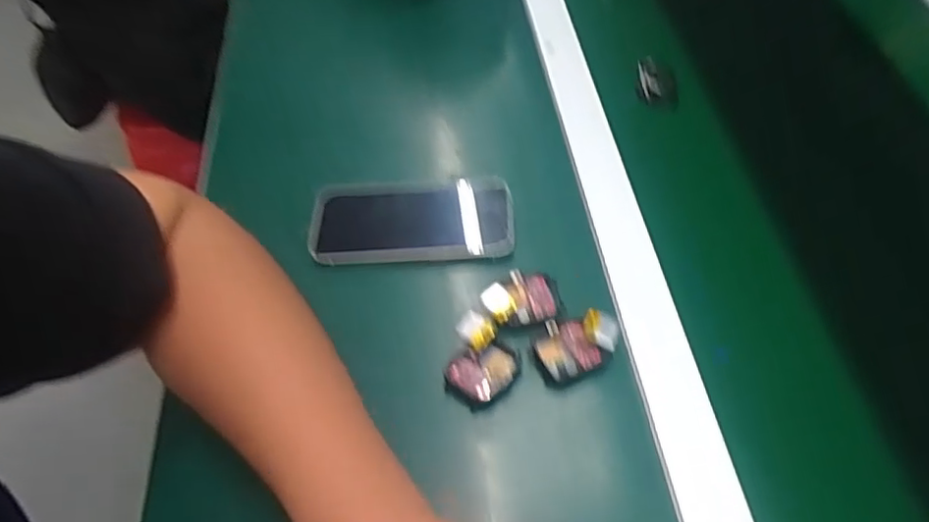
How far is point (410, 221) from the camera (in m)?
0.441
